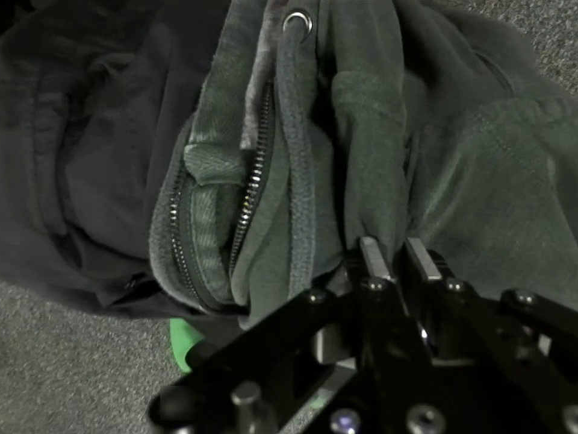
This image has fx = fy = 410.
measured depth of pixel (8, 152): 8 in
the black jacket seen at (108, 132) distance to camera: 8 in
estimated depth of pixel (173, 17): 9 in
further back: pixel (27, 82) or pixel (106, 367): pixel (106, 367)
real distance pixel (68, 81) to the black jacket seen at (108, 132): 2 in
real distance pixel (27, 82) to pixel (173, 17): 3 in
distance camera to pixel (68, 81): 9 in
